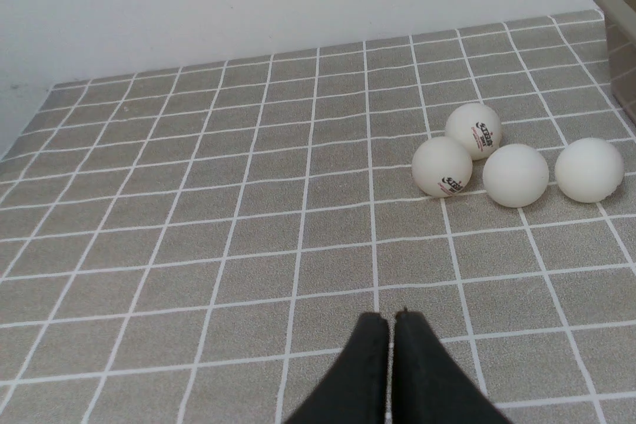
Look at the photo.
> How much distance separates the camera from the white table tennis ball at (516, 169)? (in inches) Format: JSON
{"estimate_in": 12.5}
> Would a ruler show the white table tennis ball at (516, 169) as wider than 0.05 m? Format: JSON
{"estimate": false}
